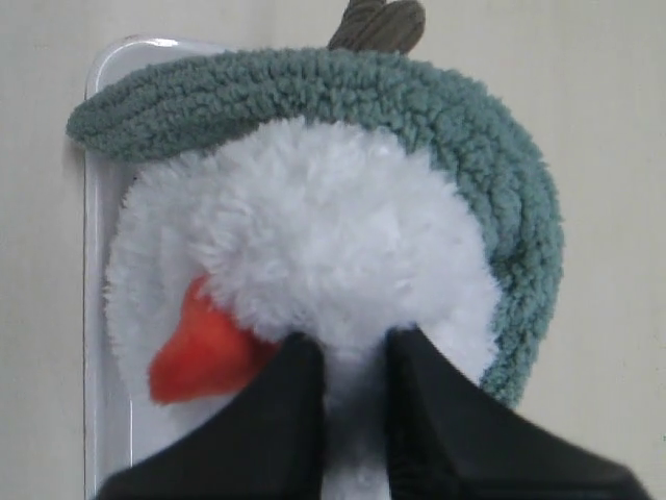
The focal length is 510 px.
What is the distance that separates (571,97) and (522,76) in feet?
0.17

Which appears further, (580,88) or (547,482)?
(580,88)

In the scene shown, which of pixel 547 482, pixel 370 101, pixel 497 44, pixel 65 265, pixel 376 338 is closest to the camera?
pixel 547 482

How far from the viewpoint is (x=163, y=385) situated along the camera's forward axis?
119 mm

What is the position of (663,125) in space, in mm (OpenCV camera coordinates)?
(290, -91, 454)

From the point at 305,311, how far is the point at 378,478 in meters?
0.04

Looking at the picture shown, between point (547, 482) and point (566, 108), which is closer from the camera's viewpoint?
point (547, 482)

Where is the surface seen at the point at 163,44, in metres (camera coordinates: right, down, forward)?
(-0.089, -0.098, 0.274)

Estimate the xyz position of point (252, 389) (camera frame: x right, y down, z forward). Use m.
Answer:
(-0.013, 0.026, 0.083)

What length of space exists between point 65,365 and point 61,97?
0.424ft

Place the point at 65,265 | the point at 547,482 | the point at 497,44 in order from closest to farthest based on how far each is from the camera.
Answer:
the point at 547,482 → the point at 65,265 → the point at 497,44

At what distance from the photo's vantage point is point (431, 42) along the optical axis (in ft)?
1.15

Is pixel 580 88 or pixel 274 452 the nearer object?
pixel 274 452

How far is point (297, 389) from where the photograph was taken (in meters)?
0.08

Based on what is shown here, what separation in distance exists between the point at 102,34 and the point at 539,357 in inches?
13.61

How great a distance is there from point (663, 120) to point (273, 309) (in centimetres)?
46.8

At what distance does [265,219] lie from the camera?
125mm

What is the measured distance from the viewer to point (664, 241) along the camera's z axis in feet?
1.45

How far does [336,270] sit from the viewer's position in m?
0.12

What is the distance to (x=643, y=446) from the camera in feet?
1.36

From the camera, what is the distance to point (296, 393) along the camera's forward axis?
80mm

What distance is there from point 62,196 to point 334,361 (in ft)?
0.64

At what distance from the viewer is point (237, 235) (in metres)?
0.13
